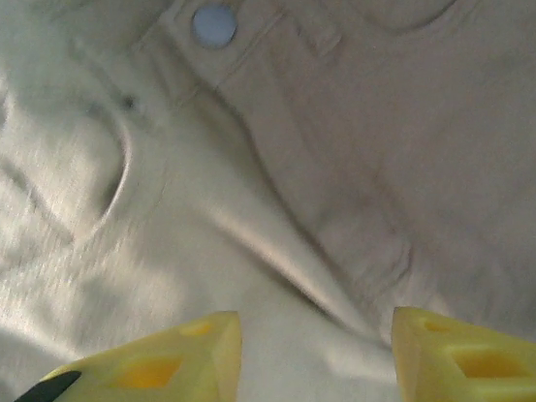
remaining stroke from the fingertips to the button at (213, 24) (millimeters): 115
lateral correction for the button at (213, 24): left
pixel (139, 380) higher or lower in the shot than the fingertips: lower
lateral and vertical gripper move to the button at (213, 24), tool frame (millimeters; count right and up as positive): -45, 64
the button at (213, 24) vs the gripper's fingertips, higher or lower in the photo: higher
